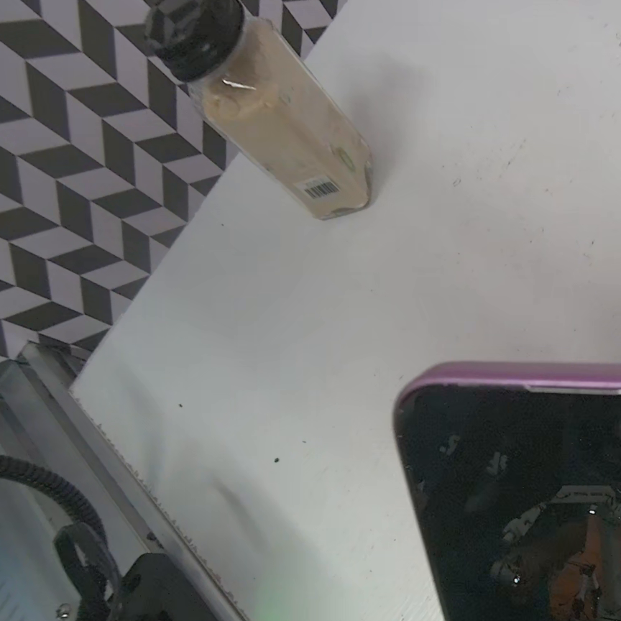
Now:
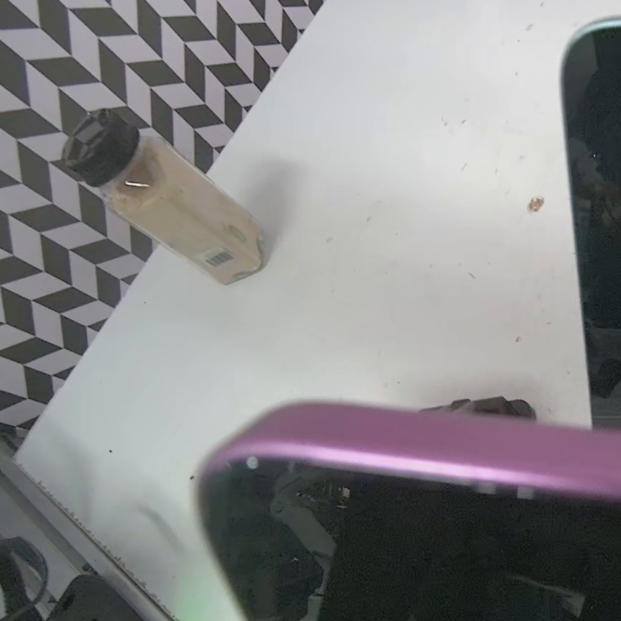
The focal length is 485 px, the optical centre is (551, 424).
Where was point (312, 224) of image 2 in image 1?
[432, 157]
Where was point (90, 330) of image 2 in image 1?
[155, 243]
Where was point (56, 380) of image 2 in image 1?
[116, 297]
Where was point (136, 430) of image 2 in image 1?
[210, 383]
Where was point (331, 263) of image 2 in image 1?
[456, 214]
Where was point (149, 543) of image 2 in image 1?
[224, 524]
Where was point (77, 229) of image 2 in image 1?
[144, 118]
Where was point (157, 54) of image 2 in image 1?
out of view
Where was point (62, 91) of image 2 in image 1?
out of view
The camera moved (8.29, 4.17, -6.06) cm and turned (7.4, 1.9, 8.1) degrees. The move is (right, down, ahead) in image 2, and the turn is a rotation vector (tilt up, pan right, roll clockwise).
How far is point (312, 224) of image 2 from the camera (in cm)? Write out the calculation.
Same point in image 1: (432, 157)
Lens distortion: small, but non-square pixels can throw off triangulation
Depth ≈ 37.0 cm
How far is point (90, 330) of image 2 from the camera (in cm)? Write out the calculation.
Same point in image 1: (155, 243)
Lens distortion: small, but non-square pixels can throw off triangulation
Depth ≈ 44.1 cm
